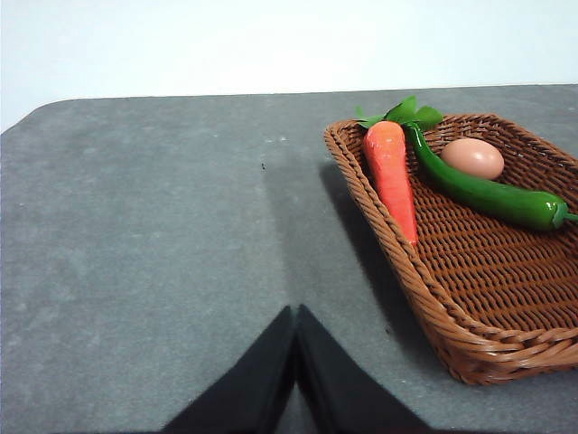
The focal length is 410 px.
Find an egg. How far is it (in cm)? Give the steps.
Position in the image: (473, 157)
Opposite edges: (446, 146), (503, 167)
Size in pixels = √((503 − 446)² + (167 − 146)²) = 61 px
Real size ≈ 5.7 cm
Depth = focal length × real size / size in pixels = 410 × 5.7 / 61 = 38.3 cm
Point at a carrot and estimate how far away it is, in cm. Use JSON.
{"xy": [392, 172], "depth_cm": 36.3}
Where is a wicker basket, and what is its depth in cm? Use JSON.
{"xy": [424, 298], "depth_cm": 21.1}
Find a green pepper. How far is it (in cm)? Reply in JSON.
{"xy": [488, 194], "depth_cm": 35.7}
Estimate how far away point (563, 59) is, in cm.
75.8
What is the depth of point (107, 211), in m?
0.403
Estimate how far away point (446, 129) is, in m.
0.439
